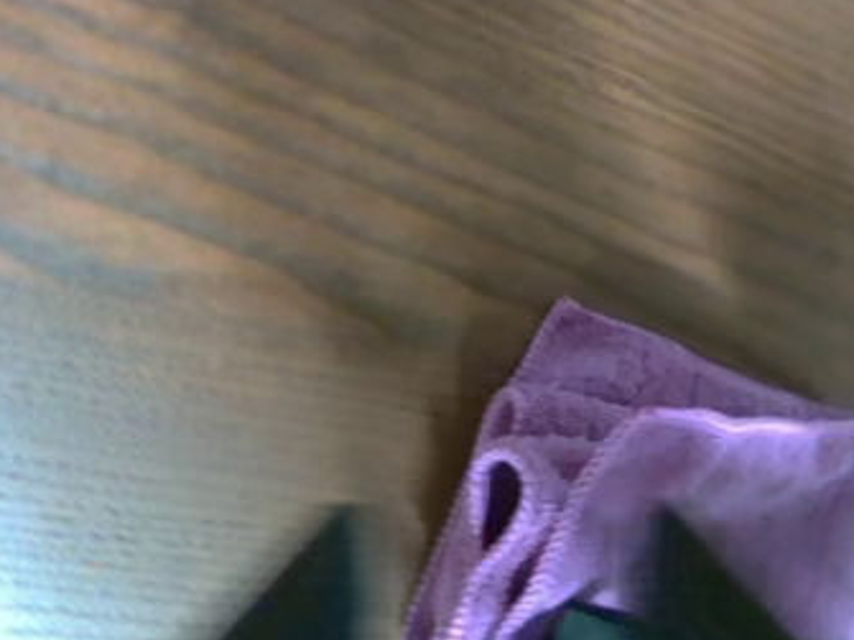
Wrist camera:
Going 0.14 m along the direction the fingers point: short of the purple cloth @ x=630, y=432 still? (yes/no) no
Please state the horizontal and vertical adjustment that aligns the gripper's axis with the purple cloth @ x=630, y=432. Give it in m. The gripper should go 0.04 m right and 0.06 m down.
